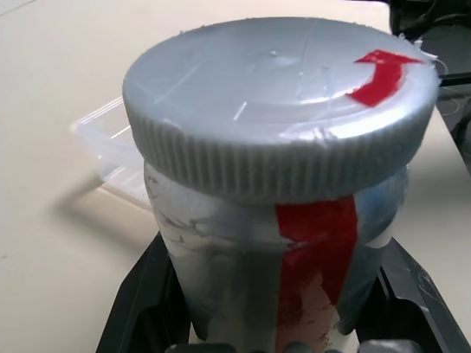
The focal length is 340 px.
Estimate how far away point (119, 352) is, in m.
0.071
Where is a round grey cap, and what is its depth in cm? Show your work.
Position in the image: (274, 110)
Edge pixels: (126, 110), (431, 110)
Apparent size = 431 - 126 = 305 px
Actual size ≈ 5.0 cm
Depth = focal length · actual size / apparent size = 340 · 5.0 / 305 = 5.6 cm
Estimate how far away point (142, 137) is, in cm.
5.8
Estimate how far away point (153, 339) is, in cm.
8.2
